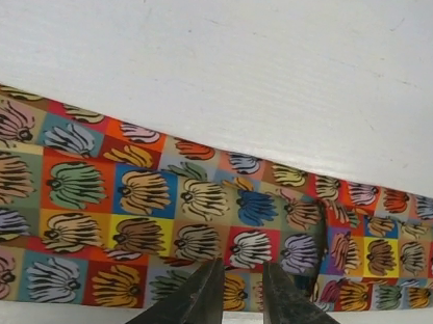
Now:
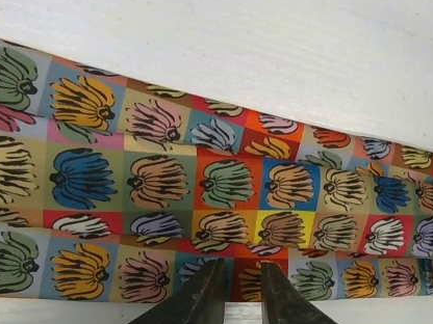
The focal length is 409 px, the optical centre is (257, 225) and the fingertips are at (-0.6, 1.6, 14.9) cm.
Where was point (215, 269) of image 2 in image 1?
[213, 270]
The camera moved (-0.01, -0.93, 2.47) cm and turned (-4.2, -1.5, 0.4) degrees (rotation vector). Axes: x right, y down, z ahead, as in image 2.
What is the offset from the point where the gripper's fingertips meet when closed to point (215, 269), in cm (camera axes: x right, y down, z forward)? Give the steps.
Same point in image 1: (213, 270)
Lens distortion: small
With the camera's turn undone = (213, 270) rotated by (4.2, 1.5, -0.4) degrees = (224, 240)
Parallax in y = 240 - 269 = -29 px
Pixels from centre = 240 - 225 = 15 px
Depth = (focal length * move down - pixels from centre * move ahead) / parallax = (409 * (-0.93) - 15 * 2.47) / (-29) = (-380.37 - 37.05) / (-29) = -417.42 / (-29) = 14.4 cm
Right of the camera = (x - centre x) * depth / focal length = (215 - 257) * 14.4 / 409 = -1.5 cm
Down from the camera = (y - centre y) * depth / focal length = (269 - 225) * 14.4 / 409 = 1.5 cm
From the fingertips = (right, down, depth) - fingertips = (-1.5, 1.5, 14.4) - (-0.6, 1.6, 14.9) = (-0.9, -0.1, -0.5) cm
Would closing now pinch that exact spot? yes
